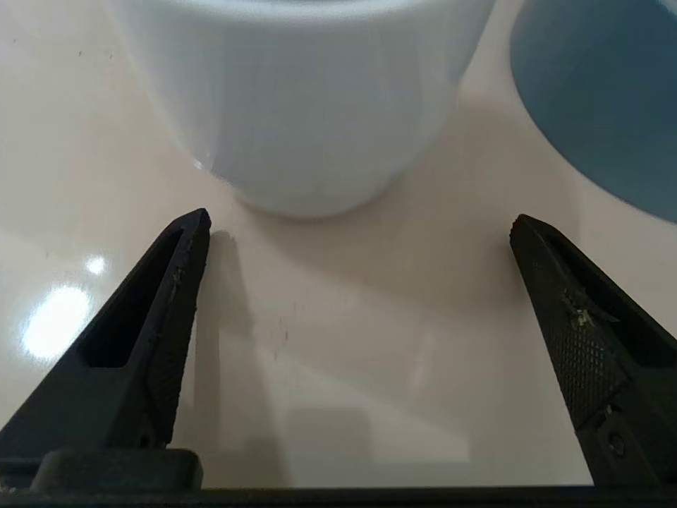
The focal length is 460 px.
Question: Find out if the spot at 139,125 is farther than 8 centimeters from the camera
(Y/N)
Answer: Y

